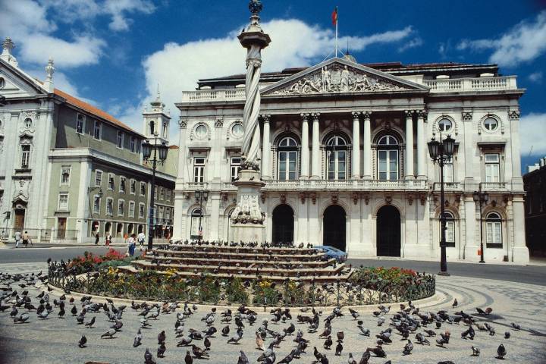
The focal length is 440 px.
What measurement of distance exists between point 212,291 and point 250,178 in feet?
26.5

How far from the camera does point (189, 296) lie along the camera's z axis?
12.0 m

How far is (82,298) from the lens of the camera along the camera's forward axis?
10711 millimetres

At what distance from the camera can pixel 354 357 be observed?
7.43m

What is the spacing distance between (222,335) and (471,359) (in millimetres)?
4465

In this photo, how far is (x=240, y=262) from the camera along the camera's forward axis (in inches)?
579

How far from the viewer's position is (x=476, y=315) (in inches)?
456

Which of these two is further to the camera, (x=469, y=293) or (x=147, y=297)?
(x=469, y=293)

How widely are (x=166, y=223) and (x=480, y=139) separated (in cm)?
4654

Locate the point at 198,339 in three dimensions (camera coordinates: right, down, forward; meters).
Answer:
(-1.37, 2.88, 8.07)

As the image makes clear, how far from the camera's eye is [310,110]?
43406mm

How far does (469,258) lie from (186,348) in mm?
37535

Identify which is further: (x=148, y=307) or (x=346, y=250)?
(x=346, y=250)

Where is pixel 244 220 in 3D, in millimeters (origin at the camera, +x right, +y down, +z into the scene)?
(-1209, 1627, 18734)

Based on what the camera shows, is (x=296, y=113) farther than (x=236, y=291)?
Yes

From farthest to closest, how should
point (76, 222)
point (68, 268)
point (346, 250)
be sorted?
point (76, 222) → point (346, 250) → point (68, 268)

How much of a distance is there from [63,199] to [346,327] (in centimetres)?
4916

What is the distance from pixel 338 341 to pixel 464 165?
38.0 meters

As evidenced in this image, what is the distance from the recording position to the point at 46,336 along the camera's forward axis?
8.16 m

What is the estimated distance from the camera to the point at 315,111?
4319cm

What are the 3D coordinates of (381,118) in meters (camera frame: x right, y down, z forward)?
(10.72, -6.24, 43.44)

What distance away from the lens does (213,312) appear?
32.3 feet

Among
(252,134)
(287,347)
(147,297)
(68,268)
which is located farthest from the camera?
(252,134)
